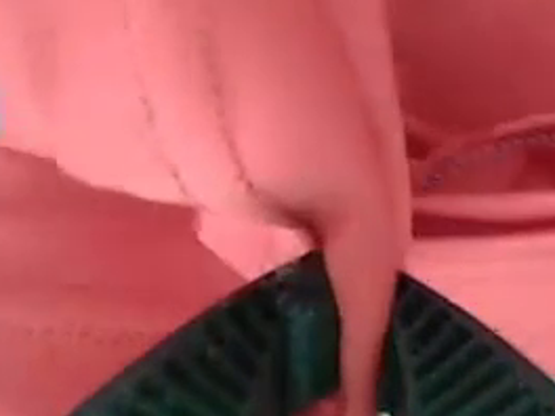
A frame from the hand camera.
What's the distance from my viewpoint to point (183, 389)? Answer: 105 millimeters
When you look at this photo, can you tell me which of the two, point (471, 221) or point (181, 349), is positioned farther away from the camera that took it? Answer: Point (471, 221)
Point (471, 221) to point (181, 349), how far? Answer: 91 millimeters
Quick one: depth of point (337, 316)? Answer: 123 millimeters
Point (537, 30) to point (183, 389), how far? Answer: 102 millimeters
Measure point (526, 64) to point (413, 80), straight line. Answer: 22 millimeters
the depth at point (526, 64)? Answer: 175 millimeters
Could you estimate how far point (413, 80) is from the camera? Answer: 181 millimeters
